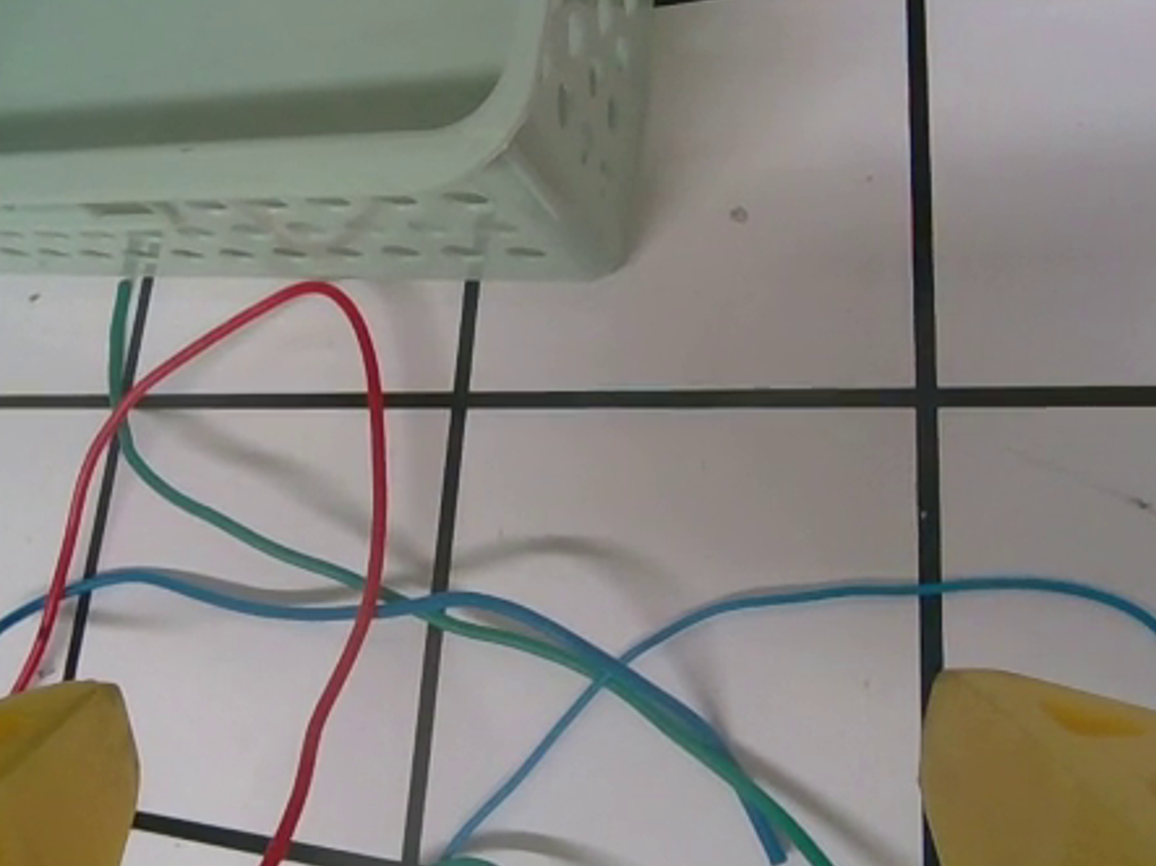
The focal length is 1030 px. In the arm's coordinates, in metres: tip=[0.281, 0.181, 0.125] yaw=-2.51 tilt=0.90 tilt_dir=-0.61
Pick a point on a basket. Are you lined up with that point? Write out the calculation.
Basket: pixel (379, 76)
Where the gripper would land if it went straight down: (757, 740)
Offset right in the image ≈ -0.080 m
Offset up in the image ≈ 0.166 m
Image right, in the arm's axes = (cos(yaw), sin(yaw)) = (cos(-2.51), sin(-2.51)) = (-0.807, -0.590)
Image up, in the arm's axes = (-sin(yaw), cos(yaw)) = (0.590, -0.807)
Move = offset right * image right + offset up * image up = -0.080 * (-0.807, -0.590) + 0.166 * (0.590, -0.807) = (0.163, -0.087) m
Goal = tip + move = (0.281, 0.181) + (0.163, -0.087) = (0.444, 0.094) m
Length of the move = sqrt(0.163^2 + (-0.087)^2) = 0.185 m
Lined up (within 0.02 m)? 0.185 >= 0.02, so no
